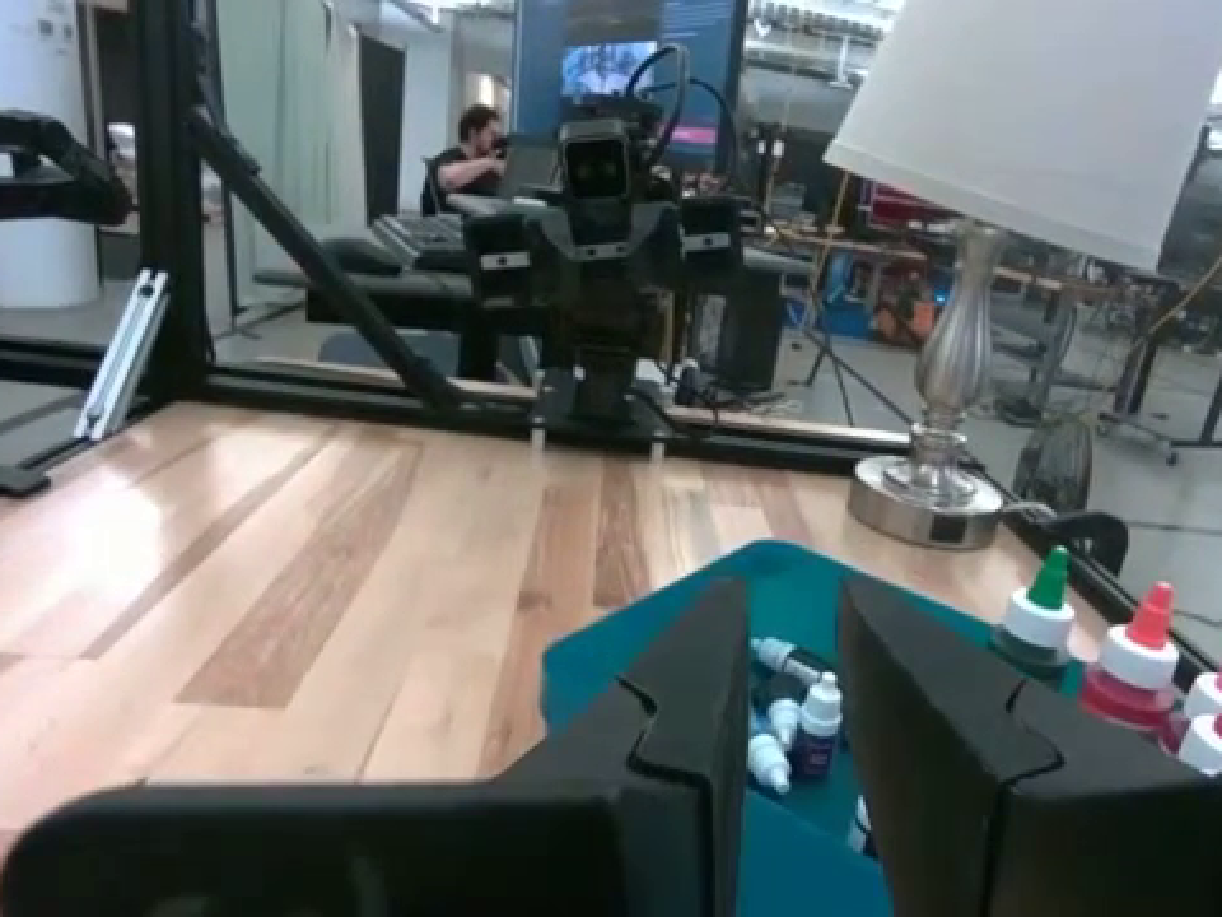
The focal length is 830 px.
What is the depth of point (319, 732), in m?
0.352
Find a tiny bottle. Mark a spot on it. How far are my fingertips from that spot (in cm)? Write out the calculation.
Where the fingertips would meet: at (792, 606), depth ≈ 10.9 cm
Tiny bottle: at (1034, 627), depth ≈ 34.5 cm
Forward = object depth − fingertip depth = 34.5 − 10.9 = 23.6 cm
Right of the fingertips ≈ 12.5 cm
Down from the fingertips ≈ 5.0 cm
Distance = √(forward² + right² + down²) = √(23.6² + 12.5² + 5.0²) = 27.2 cm
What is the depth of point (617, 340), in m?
0.733
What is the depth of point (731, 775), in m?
0.077
